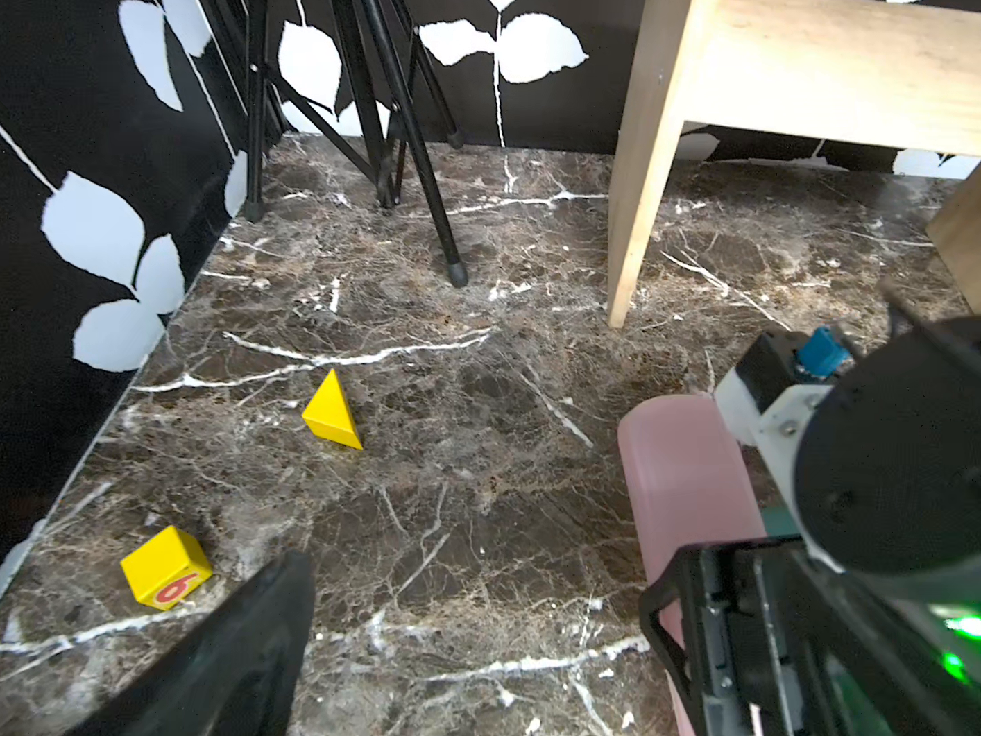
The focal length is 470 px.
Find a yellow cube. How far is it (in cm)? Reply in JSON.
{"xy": [165, 567], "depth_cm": 27.3}
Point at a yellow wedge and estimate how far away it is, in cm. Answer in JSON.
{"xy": [329, 410], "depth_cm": 34.1}
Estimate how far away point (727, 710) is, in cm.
16.5
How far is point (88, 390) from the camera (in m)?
0.380
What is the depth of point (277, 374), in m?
0.387
